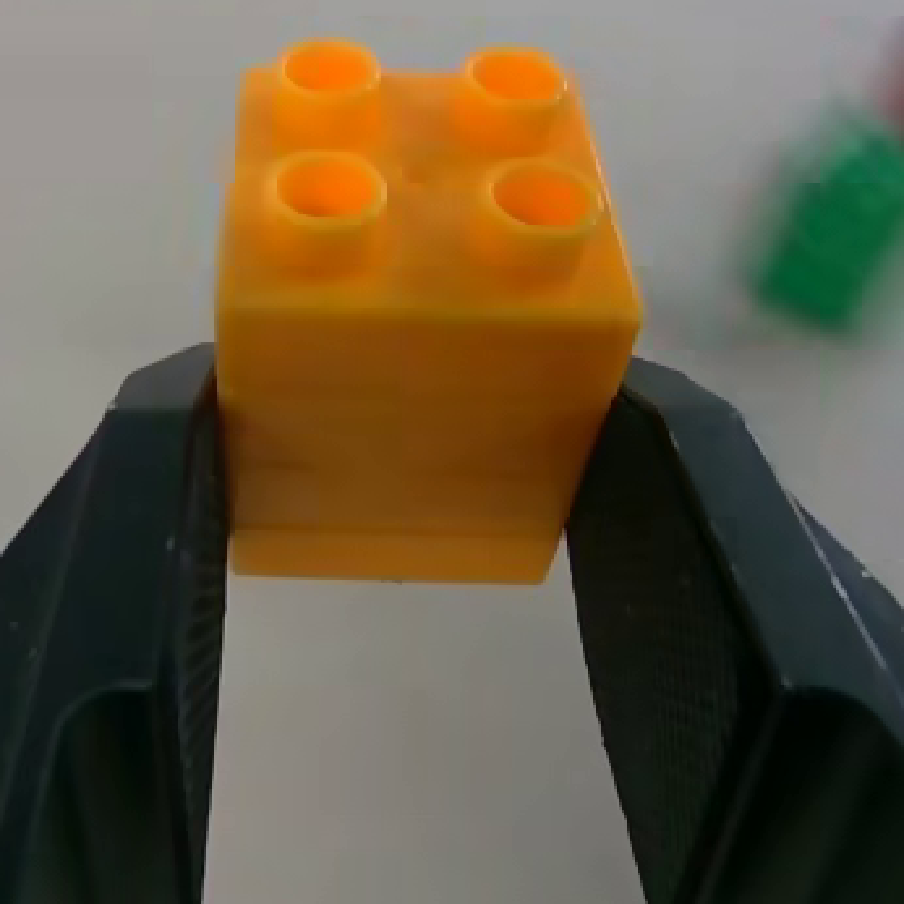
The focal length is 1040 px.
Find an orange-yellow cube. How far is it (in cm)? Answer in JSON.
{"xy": [427, 301], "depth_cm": 7.8}
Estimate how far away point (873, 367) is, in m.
0.216
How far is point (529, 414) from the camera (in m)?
0.084
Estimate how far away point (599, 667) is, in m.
0.084
